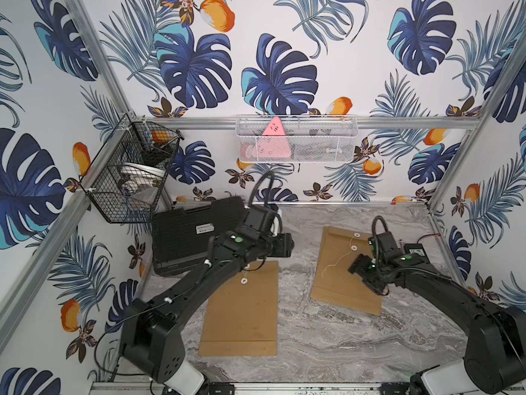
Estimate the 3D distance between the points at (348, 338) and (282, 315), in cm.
22.4
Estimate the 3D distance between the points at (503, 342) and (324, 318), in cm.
50.7
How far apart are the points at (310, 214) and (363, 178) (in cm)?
27.6
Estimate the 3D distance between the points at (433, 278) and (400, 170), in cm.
69.7
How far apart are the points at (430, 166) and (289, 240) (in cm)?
75.9
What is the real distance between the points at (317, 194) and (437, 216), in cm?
55.6
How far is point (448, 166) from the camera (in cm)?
111.2
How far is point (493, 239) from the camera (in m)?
0.906
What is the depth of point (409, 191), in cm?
124.7
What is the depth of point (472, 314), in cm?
47.2
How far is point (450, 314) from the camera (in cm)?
52.3
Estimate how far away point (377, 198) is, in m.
1.281
